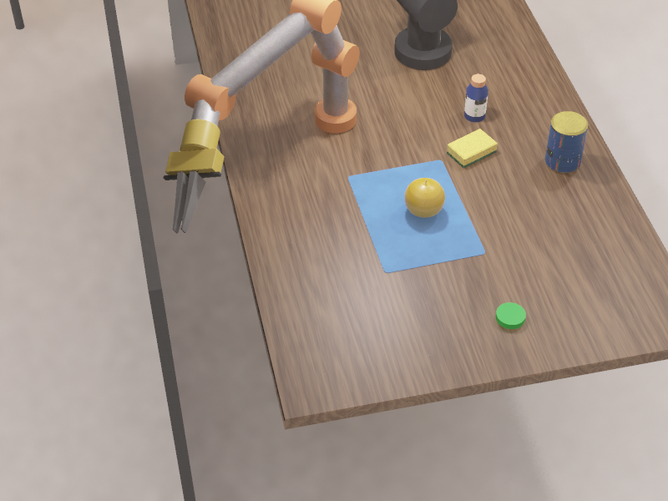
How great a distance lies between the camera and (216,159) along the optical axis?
90.00 inches

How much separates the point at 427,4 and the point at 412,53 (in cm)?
14.4

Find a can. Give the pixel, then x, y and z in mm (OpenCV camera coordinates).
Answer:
[566,142], at (467, -217, 2439)

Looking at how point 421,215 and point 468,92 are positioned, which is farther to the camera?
point 468,92

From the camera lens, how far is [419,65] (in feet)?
8.951

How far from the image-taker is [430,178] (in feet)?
8.179

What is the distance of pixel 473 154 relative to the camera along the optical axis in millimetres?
2505

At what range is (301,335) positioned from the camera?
220.8 cm

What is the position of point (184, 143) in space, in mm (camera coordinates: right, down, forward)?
(-285, -204, 2306)

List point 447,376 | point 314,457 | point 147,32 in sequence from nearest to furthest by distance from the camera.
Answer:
point 447,376 → point 314,457 → point 147,32

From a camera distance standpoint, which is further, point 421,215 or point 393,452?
point 393,452

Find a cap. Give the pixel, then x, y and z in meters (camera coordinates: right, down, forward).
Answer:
[510,316], at (0.323, 0.120, 2.222)

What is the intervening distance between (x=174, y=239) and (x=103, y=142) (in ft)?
1.522

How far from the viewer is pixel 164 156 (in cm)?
350.3

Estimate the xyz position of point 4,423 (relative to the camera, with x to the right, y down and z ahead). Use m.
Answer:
(-0.776, 0.408, 2.859)

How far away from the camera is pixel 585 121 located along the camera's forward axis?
2.448 m

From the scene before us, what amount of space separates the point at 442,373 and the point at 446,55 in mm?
884

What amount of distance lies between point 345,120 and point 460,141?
248 mm

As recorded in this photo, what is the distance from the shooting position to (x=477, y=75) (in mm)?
2565
